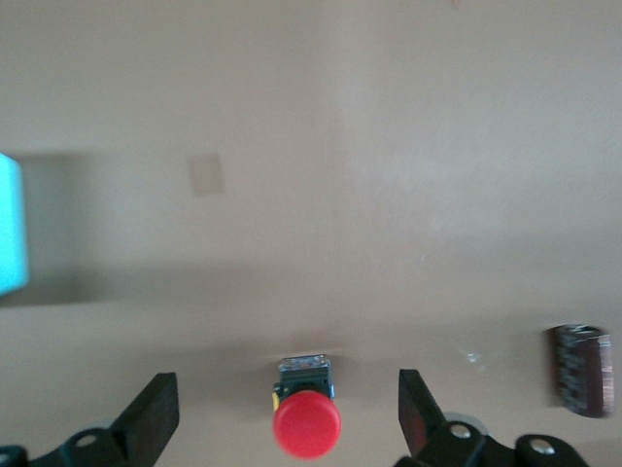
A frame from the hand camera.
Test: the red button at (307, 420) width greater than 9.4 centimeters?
no

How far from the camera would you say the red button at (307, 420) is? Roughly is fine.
21 centimeters

